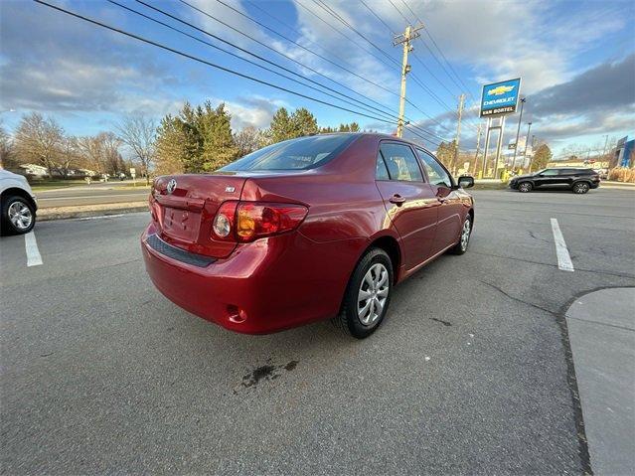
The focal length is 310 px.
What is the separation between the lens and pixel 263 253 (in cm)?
174

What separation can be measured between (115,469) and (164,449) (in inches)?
8.2

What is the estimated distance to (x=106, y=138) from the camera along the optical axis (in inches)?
2887

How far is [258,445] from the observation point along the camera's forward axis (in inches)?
63.4

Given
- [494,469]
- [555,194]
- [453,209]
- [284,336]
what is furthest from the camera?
[555,194]

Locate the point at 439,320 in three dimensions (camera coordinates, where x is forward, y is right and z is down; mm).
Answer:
(2873, 1124, 758)

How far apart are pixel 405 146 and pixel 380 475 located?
9.37ft

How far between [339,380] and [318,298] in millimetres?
572

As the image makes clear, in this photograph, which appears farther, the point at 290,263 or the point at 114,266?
the point at 114,266

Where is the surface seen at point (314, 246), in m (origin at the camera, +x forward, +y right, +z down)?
(1.92, -0.02, 0.05)

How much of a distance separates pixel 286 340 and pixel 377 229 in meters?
1.15

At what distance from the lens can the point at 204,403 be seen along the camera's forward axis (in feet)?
6.15

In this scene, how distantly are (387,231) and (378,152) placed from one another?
71cm

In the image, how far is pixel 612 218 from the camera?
8908 millimetres

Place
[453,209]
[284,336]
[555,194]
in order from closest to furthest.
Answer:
[284,336]
[453,209]
[555,194]

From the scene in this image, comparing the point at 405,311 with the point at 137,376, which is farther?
the point at 405,311

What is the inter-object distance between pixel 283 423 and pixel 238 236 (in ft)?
3.54

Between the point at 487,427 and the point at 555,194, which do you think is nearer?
the point at 487,427

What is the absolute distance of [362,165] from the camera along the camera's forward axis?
8.16 feet

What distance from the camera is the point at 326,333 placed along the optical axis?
8.63 feet

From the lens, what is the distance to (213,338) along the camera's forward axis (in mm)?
2535

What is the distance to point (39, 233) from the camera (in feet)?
21.4

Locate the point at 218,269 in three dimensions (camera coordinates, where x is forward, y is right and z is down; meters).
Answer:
(1.82, -0.58, 0.18)
